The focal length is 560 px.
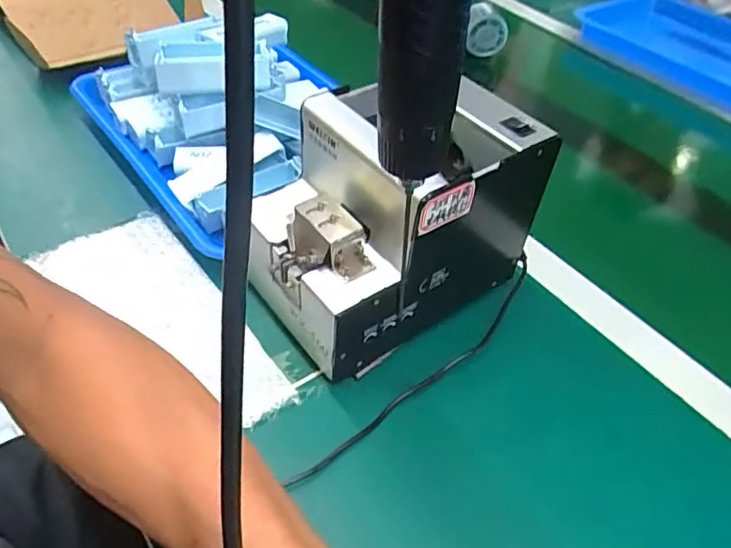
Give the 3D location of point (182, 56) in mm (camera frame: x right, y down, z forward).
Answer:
(-170, -202, 521)

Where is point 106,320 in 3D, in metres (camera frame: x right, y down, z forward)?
(-0.145, 0.026, 0.315)

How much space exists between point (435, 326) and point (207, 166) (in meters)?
0.263

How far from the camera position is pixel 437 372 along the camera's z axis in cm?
39.5

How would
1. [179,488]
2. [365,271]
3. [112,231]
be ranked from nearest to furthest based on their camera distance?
1. [179,488]
2. [365,271]
3. [112,231]

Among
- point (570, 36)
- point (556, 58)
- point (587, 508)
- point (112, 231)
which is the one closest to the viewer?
point (587, 508)

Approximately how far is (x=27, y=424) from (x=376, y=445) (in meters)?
0.200

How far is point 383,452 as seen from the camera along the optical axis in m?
0.368

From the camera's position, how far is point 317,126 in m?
0.366

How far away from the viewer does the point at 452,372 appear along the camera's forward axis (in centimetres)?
39.8

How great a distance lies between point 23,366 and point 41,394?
1.6 cm

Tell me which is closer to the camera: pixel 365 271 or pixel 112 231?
pixel 365 271

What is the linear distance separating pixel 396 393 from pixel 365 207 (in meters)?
0.128

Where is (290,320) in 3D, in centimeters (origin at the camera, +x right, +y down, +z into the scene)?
(-5.3, 3.3, 39.8)

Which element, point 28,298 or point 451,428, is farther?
point 451,428

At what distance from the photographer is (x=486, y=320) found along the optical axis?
1.390 ft

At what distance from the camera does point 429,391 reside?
389mm

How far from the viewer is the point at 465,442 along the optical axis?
1.291 feet

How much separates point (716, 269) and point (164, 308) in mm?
709

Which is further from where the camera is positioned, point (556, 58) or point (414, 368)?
point (556, 58)

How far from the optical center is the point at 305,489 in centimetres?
33.7

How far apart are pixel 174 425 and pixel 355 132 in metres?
0.199

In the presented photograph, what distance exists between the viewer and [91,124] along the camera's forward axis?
1.878ft
